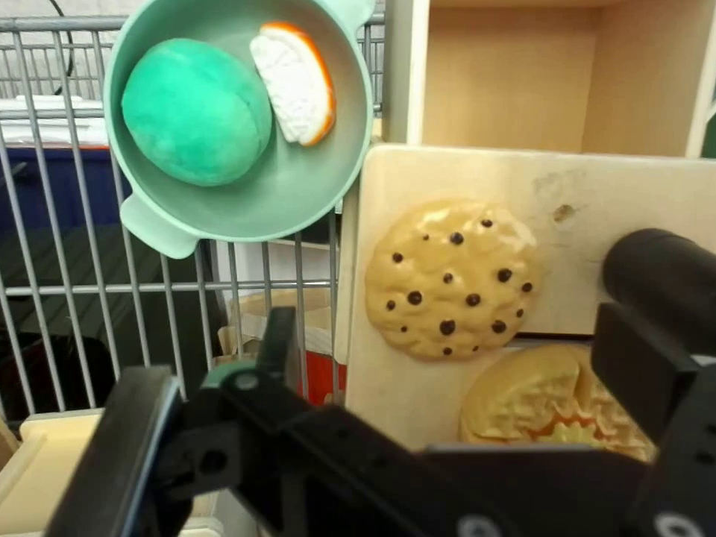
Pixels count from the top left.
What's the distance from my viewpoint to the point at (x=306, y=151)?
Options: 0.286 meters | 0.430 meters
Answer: 0.286 meters
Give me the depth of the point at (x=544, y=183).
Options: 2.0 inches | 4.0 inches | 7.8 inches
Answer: 7.8 inches
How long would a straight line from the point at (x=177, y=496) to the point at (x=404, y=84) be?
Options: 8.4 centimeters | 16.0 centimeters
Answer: 16.0 centimeters
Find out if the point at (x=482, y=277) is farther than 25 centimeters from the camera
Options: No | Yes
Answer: No
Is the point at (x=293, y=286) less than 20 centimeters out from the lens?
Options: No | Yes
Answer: No
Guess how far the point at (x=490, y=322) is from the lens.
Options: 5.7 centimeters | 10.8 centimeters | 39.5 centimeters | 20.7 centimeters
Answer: 20.7 centimeters
